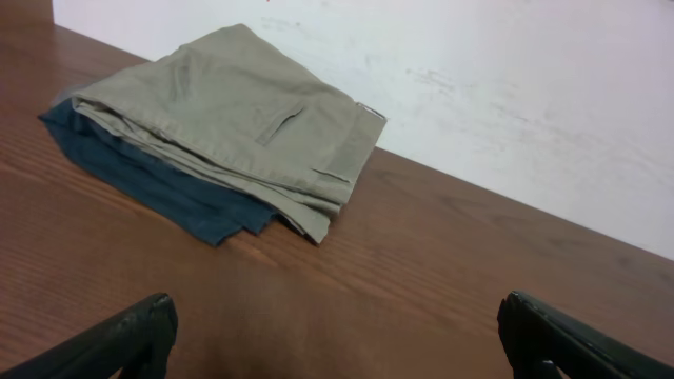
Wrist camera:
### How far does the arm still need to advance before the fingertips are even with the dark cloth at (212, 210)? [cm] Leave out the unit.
20.5

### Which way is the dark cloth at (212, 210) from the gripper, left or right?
left

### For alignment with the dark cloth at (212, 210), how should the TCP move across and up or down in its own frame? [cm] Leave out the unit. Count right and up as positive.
(-11.8, -8.4)

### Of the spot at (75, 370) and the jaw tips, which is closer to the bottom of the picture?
the spot at (75, 370)

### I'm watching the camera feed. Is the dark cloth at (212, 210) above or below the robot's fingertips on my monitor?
above

